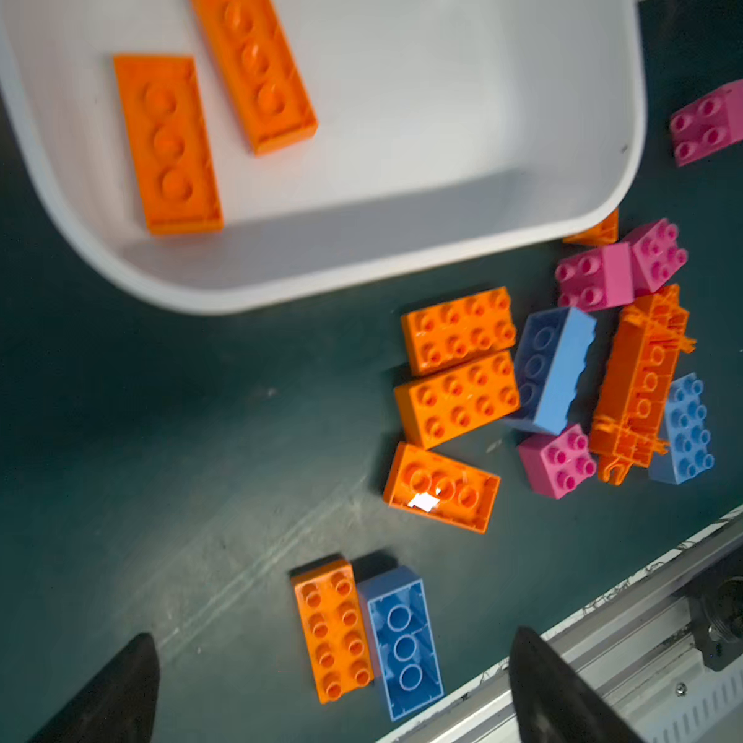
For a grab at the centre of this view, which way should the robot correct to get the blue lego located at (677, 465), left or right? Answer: right
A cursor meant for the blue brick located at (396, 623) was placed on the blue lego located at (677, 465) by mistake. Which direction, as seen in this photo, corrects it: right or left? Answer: left
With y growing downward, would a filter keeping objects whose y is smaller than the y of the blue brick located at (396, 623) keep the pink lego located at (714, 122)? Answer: yes
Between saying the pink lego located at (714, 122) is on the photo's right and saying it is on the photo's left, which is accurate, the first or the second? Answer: the first
